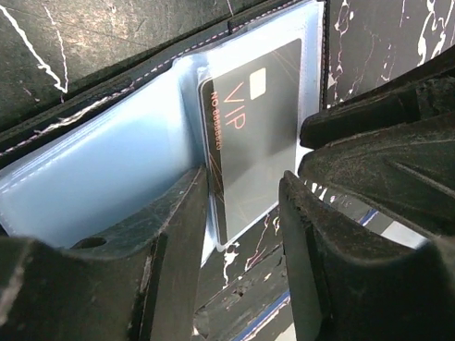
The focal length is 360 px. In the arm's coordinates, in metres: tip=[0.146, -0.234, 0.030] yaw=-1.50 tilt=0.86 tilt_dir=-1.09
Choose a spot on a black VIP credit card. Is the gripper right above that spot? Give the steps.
Black VIP credit card: at (250, 103)
Spot straight below the gripper: (234, 171)
Gap right in the picture ≈ 0.010 m
Gap up in the picture ≈ 0.028 m
Picture right, in the arm's axes = (cos(yaw), sin(yaw)) = (cos(-1.50), sin(-1.50)) = (0.071, -0.997)
Picture up, in the arm's axes = (-sin(yaw), cos(yaw)) = (0.997, 0.071)
Move = gap right × picture right + gap up × picture up = 0.010 × (0.071, -0.997) + 0.028 × (0.997, 0.071) = (0.029, -0.008) m
Goal = tip + move = (0.146, -0.234) + (0.029, -0.008) = (0.175, -0.242) m
Distance to move = √(0.029² + (-0.008)²) = 0.030 m
Lined up (within 0.02 m)? 0.030 ≥ 0.02, so no
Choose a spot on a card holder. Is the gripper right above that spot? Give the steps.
Card holder: at (96, 157)
Spot straight below the gripper: (234, 171)
Gap right in the picture ≈ -0.050 m
Gap up in the picture ≈ 0.030 m
Picture right, in the arm's axes = (cos(yaw), sin(yaw)) = (cos(-1.50), sin(-1.50)) = (0.071, -0.997)
Picture up, in the arm's axes = (-sin(yaw), cos(yaw)) = (0.997, 0.071)
Move = gap right × picture right + gap up × picture up = -0.050 × (0.071, -0.997) + 0.030 × (0.997, 0.071) = (0.026, 0.052) m
Goal = tip + move = (0.146, -0.234) + (0.026, 0.052) = (0.172, -0.182) m
Distance to move = √(0.026² + 0.052²) = 0.058 m
Lined up (within 0.02 m)? 0.058 ≥ 0.02, so no
